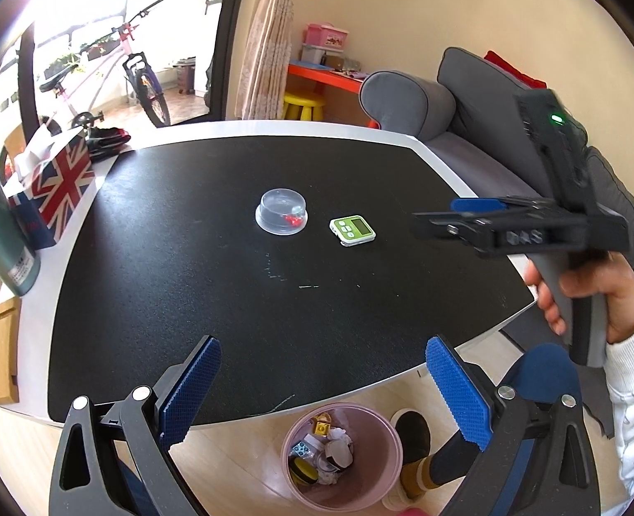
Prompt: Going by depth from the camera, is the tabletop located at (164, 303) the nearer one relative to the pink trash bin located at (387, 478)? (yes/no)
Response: yes

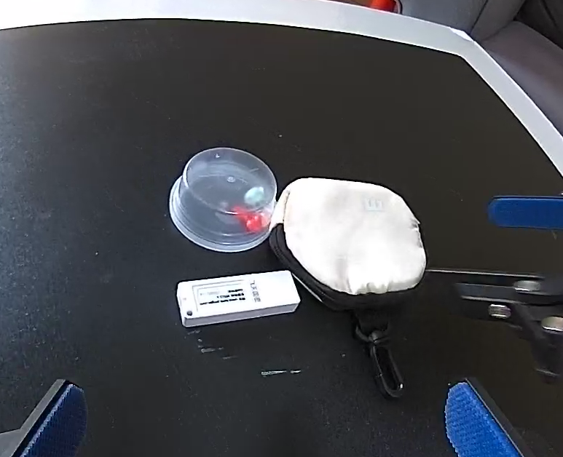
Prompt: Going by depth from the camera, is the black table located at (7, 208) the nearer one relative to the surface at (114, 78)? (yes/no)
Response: yes

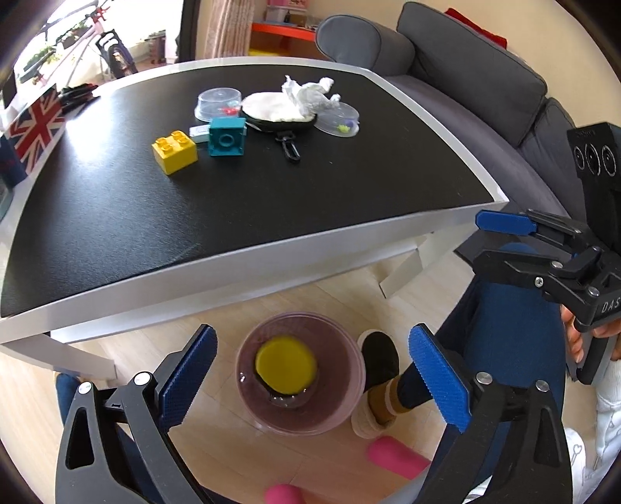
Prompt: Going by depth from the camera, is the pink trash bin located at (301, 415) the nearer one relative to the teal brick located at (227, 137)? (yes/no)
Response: no

